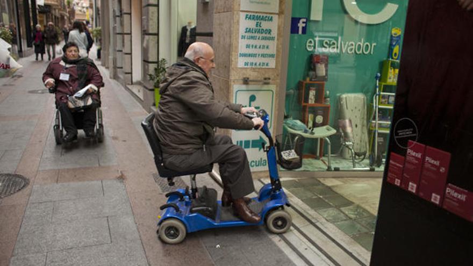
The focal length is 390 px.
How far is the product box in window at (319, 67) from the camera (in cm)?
524.2
